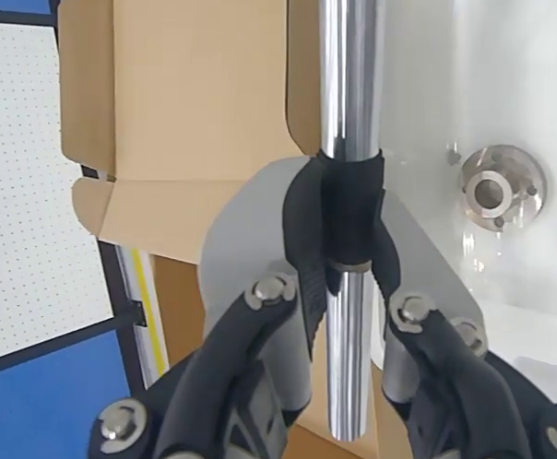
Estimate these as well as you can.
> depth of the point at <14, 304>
1728 mm.
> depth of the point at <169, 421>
74 mm.
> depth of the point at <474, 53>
262 mm.
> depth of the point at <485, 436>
66 mm.
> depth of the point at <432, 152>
280 mm.
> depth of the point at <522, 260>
270 mm.
